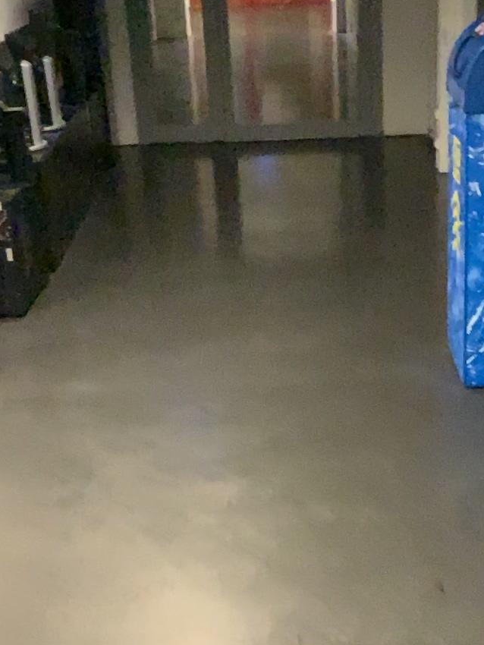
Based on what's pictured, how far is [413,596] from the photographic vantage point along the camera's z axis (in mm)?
2629

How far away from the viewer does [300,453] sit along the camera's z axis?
3325 millimetres

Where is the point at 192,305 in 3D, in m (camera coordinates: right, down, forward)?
(-0.18, -0.06, 4.55)

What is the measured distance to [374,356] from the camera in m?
3.97

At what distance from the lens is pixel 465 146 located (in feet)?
11.4

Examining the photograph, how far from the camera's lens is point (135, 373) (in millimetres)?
3952

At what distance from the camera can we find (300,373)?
3.87 meters

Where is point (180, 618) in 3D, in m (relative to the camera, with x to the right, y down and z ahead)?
(-0.13, 0.64, 2.61)

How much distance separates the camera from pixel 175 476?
3.24 meters

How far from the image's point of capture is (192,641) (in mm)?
2526

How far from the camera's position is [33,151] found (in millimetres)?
4934
